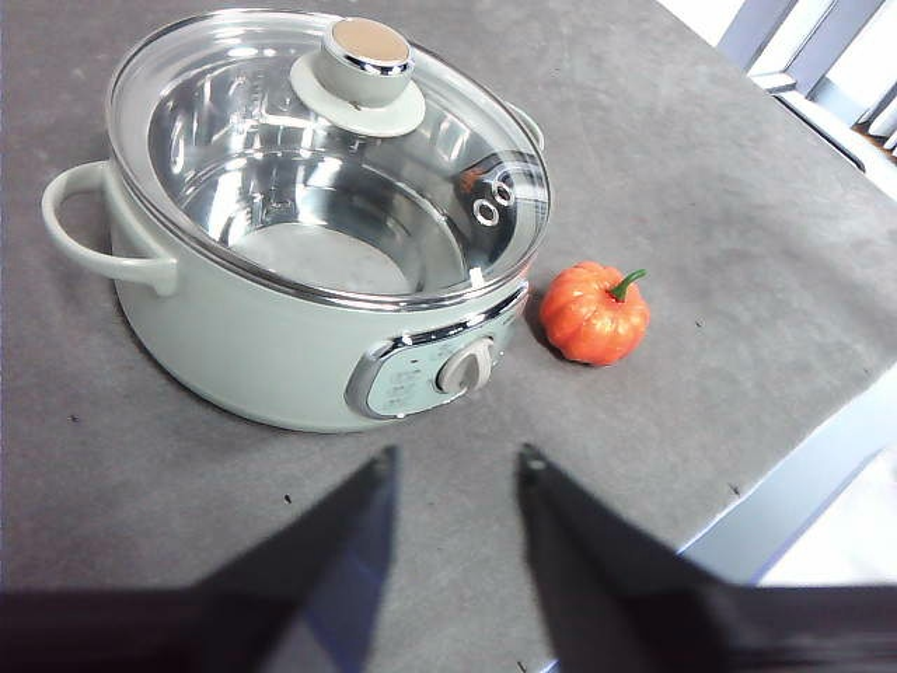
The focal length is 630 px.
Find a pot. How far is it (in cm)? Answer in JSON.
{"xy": [328, 202], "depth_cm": 48.0}
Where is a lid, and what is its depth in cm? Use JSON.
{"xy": [254, 157], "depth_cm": 42.7}
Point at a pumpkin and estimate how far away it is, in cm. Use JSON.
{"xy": [593, 311], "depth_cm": 47.3}
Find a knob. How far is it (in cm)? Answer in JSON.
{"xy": [466, 372], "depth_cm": 35.1}
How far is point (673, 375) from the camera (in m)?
0.525
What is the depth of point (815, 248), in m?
0.718
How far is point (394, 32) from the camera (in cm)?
32.2
